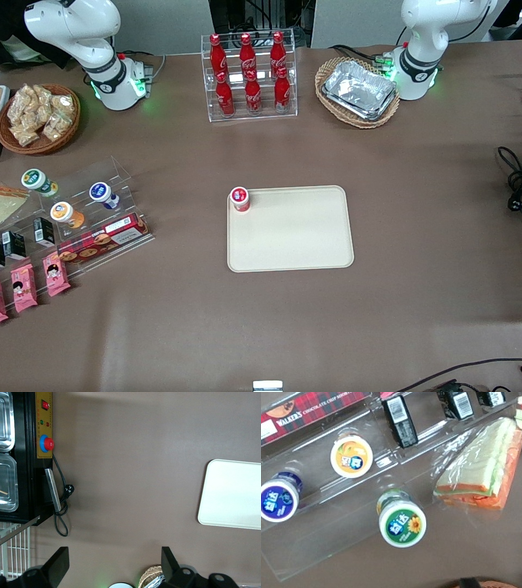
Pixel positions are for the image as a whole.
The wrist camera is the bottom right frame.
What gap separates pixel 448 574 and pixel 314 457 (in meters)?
0.346

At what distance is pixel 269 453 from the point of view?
57.2 cm

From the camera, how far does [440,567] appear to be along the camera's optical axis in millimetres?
677

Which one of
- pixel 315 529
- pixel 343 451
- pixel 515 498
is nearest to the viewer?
pixel 343 451

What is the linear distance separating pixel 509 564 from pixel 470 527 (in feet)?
0.382

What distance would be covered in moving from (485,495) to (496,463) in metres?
0.047

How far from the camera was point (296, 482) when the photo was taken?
0.486 m

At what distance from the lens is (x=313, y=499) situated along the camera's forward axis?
0.516 m

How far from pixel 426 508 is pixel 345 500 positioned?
6.13 inches

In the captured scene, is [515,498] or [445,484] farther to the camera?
[515,498]

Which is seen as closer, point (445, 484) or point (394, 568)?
point (445, 484)

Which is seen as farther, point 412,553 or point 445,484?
point 412,553

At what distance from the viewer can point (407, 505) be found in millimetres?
398

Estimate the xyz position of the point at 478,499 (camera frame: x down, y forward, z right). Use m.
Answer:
(0.011, 0.403, 0.102)

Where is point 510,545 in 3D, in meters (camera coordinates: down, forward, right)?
(0.109, 0.684, 0.235)

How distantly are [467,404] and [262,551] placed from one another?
14.31 inches

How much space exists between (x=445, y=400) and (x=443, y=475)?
112 mm

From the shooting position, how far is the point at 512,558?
0.691m

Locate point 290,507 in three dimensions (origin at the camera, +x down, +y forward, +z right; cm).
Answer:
(2.3, 44.4, -13.3)

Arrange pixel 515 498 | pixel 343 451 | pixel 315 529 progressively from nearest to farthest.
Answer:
1. pixel 343 451
2. pixel 315 529
3. pixel 515 498

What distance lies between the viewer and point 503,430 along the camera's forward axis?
1.468ft

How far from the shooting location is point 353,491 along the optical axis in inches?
22.87

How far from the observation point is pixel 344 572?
656 millimetres
